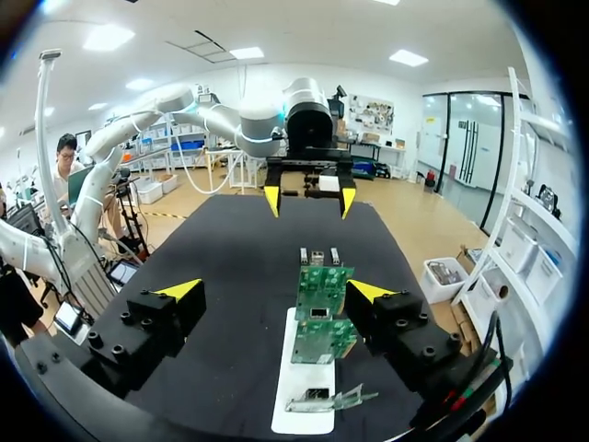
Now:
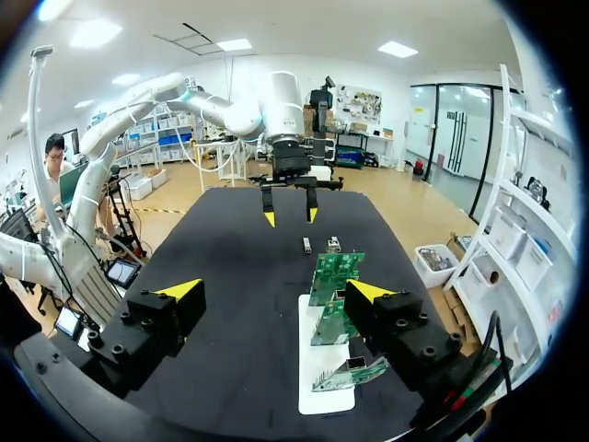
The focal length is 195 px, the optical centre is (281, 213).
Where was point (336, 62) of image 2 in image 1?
[348, 71]
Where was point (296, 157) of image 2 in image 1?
moved
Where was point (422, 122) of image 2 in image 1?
[434, 132]
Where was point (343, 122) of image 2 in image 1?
[355, 132]
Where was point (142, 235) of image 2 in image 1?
[148, 238]
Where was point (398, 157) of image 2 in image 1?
[410, 168]
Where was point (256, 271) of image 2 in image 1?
[247, 280]
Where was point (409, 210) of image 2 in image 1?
[420, 222]
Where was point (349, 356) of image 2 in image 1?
[334, 377]
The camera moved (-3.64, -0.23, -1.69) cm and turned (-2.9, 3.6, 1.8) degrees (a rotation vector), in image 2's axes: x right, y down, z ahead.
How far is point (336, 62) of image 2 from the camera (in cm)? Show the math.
Match in image 1: (348, 71)
Lens distortion: too large to triangulate
Depth ≈ 309.1 cm
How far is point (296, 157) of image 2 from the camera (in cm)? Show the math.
Match in image 1: it moved, so can't triangulate
Depth ≈ 39.7 cm
